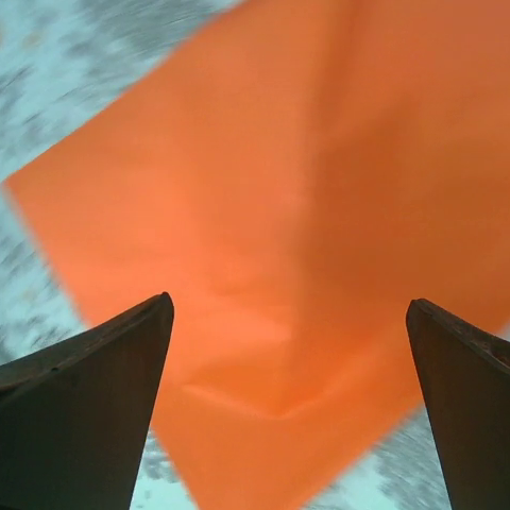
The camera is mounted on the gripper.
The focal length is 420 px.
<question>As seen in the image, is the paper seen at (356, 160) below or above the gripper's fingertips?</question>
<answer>above</answer>
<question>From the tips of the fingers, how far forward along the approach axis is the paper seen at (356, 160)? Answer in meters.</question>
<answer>0.174 m</answer>
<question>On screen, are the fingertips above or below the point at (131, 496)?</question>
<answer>above</answer>
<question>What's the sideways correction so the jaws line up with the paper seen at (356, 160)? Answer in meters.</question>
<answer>right by 0.048 m</answer>
